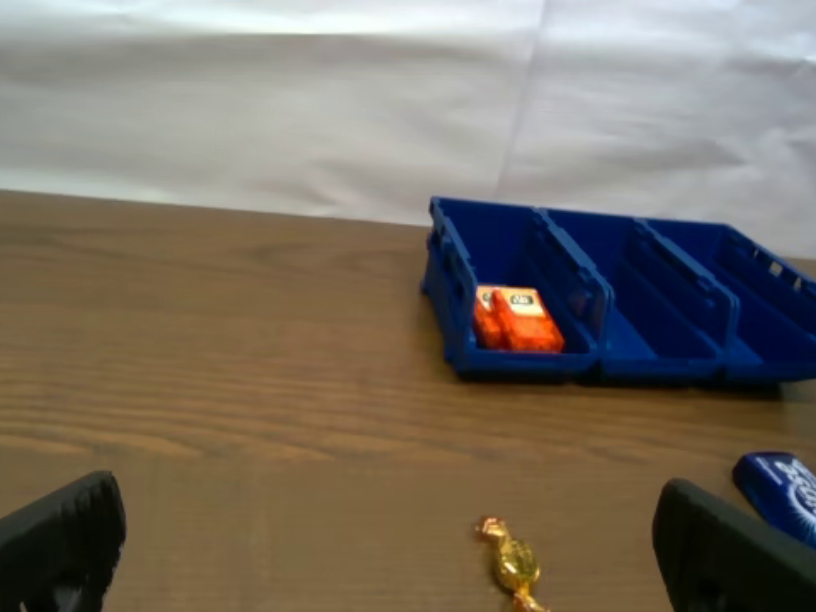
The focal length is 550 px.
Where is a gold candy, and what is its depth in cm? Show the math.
Pixel: (515, 561)
Endpoints: (495, 573), (534, 557)
Apparent span = sqrt((534 - 495)^2 + (573 - 557)^2) = 42 px
Actual span ≈ 2.1 cm
Depth = focal length * actual span / apparent span = 550 * 2.1 / 42 = 27.5 cm
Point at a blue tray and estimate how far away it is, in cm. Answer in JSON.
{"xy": [679, 305], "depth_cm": 42.7}
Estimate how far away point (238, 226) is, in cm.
55.3
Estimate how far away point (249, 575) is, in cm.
25.3
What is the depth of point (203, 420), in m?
0.329
